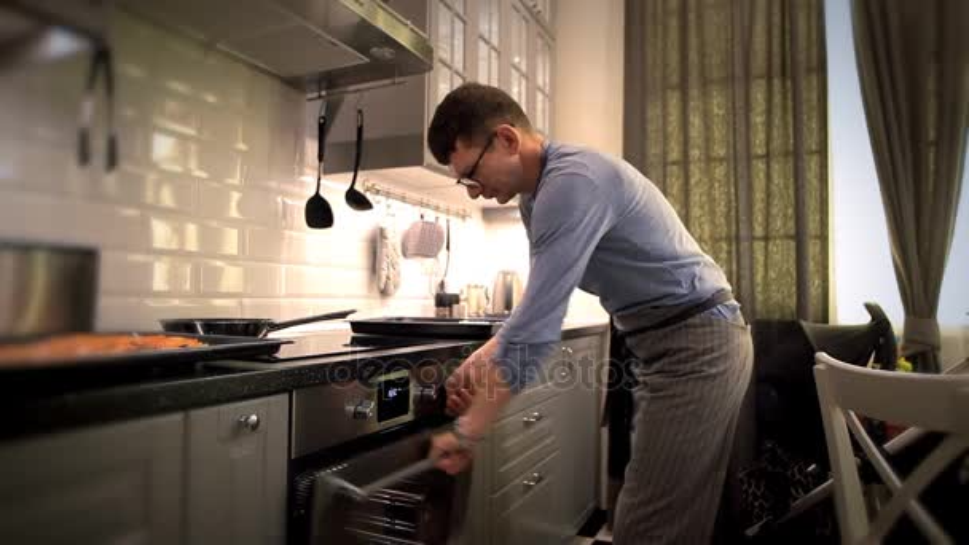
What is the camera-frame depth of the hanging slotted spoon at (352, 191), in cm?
179.8
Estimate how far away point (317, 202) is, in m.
1.73
